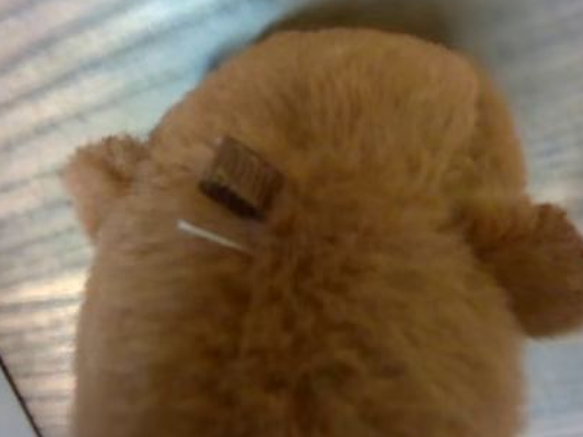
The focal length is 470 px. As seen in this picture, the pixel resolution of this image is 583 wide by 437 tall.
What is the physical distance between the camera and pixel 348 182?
0.062 metres

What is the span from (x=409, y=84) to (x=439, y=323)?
1.41 inches

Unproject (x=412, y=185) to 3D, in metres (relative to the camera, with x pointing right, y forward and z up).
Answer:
(0.016, 0.062, 0.004)

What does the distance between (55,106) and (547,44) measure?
0.366 feet

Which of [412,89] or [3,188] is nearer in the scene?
[412,89]

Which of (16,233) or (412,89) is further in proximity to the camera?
(16,233)

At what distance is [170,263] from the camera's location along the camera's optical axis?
0.059 meters

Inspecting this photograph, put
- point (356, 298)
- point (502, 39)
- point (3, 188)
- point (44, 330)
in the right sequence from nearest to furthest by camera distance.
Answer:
1. point (356, 298)
2. point (502, 39)
3. point (3, 188)
4. point (44, 330)

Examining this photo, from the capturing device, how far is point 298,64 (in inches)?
2.87

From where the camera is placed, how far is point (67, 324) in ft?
0.464

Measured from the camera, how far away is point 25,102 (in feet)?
0.366

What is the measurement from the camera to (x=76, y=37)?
10.4 cm

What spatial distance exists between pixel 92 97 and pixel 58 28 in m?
0.017

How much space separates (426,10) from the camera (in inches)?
3.79

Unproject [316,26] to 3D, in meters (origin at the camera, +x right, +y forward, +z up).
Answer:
(0.005, 0.099, 0.041)

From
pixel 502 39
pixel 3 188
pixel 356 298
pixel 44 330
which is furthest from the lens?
pixel 44 330

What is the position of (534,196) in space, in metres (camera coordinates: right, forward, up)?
(0.058, 0.112, 0.005)

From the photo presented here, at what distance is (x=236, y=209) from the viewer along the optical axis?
0.060m

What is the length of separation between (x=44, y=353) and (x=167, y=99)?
0.094m

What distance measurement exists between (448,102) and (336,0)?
0.041 meters

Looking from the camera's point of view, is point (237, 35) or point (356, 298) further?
point (237, 35)

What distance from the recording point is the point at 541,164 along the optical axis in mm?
109
